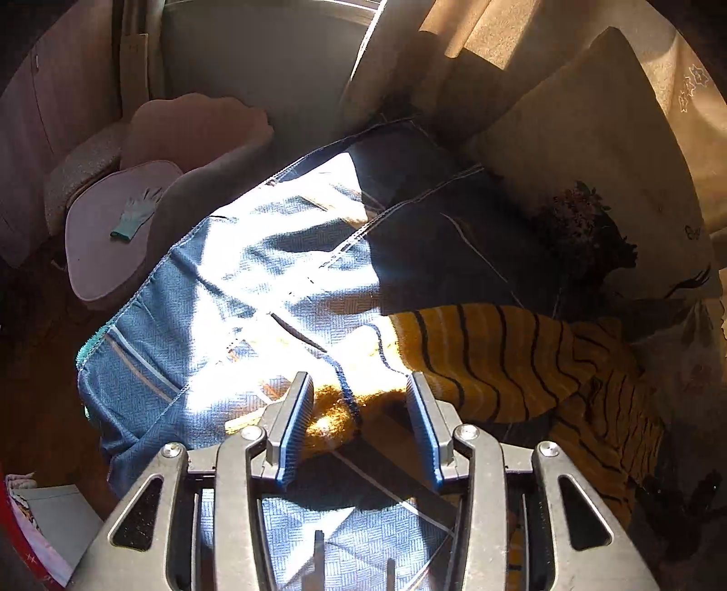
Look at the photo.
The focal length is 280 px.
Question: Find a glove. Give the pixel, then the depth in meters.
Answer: (136,214), 0.51 m

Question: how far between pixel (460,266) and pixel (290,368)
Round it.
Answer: 0.18 m

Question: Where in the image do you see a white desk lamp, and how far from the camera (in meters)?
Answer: I don't see any white desk lamp in this image.

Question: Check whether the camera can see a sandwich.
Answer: No

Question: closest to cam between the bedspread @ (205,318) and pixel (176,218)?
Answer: The bedspread @ (205,318)

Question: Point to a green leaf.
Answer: No green leaf in view, so I can't say.

